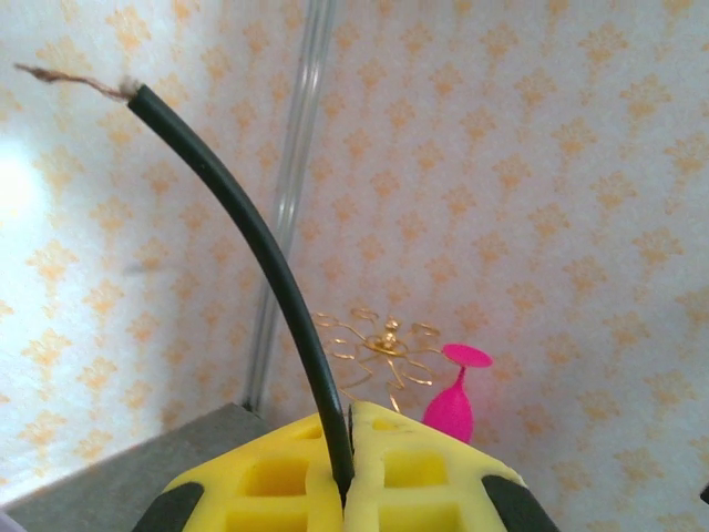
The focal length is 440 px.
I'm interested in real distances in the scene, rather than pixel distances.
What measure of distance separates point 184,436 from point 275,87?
66.1 centimetres

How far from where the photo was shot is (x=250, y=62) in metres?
0.723

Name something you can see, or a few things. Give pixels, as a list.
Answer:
- black cable [255,244]

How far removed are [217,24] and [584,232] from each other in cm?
62.5

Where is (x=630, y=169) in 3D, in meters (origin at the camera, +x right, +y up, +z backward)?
(0.386, 0.134, -0.592)

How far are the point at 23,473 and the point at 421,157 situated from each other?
765 millimetres

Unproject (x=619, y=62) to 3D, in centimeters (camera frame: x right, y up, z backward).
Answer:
(36.7, 27.7, -58.5)

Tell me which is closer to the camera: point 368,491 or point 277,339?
point 368,491

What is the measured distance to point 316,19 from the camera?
0.792 meters

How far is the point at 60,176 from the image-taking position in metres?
0.537

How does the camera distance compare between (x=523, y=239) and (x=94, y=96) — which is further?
(x=523, y=239)

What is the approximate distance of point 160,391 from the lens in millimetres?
773

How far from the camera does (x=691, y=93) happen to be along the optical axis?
1.806ft

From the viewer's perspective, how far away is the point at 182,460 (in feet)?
2.444

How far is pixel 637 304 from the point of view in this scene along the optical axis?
1.977ft

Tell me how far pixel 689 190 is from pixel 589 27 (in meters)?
0.259

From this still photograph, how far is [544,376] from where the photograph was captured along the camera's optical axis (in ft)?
2.205

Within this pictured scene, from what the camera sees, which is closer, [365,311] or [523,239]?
[523,239]
